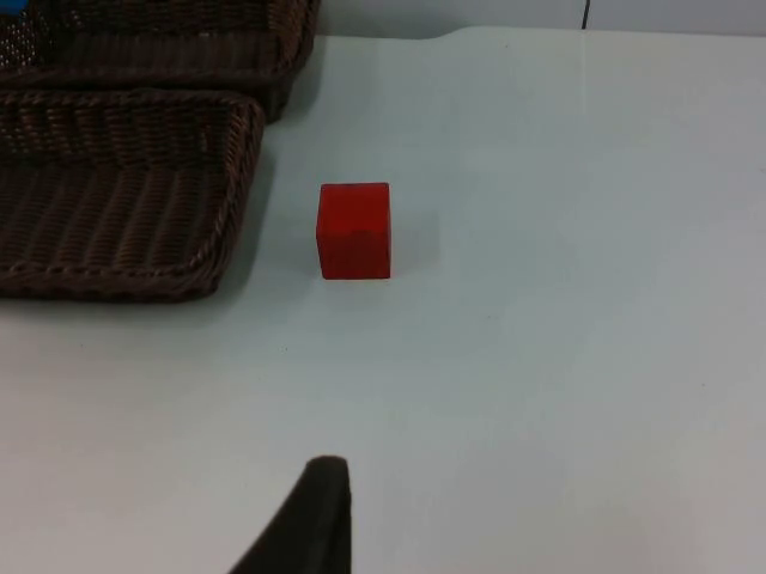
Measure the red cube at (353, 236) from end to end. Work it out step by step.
Real size ≈ 6.6 cm
Opposite edges: (352, 185), (354, 279)
Size in the image = √((354 − 352)² + (279 − 185)²) = 94 px
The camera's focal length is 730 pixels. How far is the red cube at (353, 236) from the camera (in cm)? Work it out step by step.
Distance = focal length × real size / size in the image = 730 × 6.6 / 94 = 51.3 cm
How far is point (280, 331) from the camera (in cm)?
49.2
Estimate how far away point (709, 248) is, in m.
0.526
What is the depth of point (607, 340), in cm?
47.7
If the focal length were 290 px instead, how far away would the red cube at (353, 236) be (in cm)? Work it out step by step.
Distance = focal length × real size / size in the image = 290 × 6.6 / 94 = 20.4 cm
